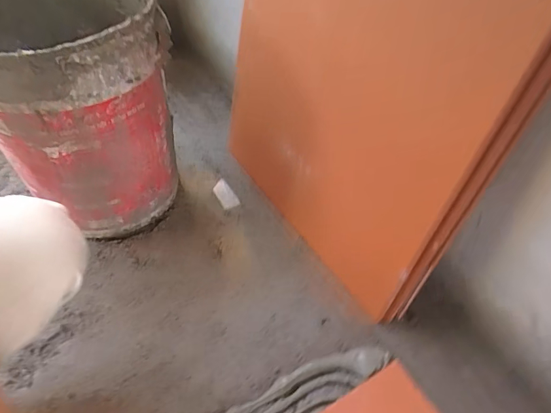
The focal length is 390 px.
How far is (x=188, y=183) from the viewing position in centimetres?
80.4

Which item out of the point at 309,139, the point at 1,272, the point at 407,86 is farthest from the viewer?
the point at 309,139

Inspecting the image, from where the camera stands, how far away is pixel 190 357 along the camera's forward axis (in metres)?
0.551

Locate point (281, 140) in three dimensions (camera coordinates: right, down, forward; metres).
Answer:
(0.016, -0.173, 1.023)

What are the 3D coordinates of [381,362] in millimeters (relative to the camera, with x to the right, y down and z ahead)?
(145, 214, 534)

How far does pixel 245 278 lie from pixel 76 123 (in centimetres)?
34.1

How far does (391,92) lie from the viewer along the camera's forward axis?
0.899 metres

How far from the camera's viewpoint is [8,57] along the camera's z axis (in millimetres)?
441

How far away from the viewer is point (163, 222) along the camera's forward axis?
729mm

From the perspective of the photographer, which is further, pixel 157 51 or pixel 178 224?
pixel 178 224

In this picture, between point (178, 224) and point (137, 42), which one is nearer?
point (137, 42)

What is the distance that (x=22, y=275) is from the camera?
0.343 meters

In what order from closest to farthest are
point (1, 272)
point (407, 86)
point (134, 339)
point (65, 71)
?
1. point (1, 272)
2. point (65, 71)
3. point (134, 339)
4. point (407, 86)

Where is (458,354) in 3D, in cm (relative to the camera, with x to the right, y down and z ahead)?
(26.9, 21.8, 57.1)

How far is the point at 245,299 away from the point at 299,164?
1.835 feet

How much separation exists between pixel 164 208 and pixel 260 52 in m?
0.346

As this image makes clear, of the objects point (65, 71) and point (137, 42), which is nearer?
point (65, 71)

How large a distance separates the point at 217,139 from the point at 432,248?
0.574 metres

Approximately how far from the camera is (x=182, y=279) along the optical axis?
640mm

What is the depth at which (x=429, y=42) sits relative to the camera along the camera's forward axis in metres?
0.751

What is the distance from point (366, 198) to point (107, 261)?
0.809 m

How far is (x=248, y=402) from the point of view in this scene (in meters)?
0.505

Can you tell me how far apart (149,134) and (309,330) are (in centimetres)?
38.9
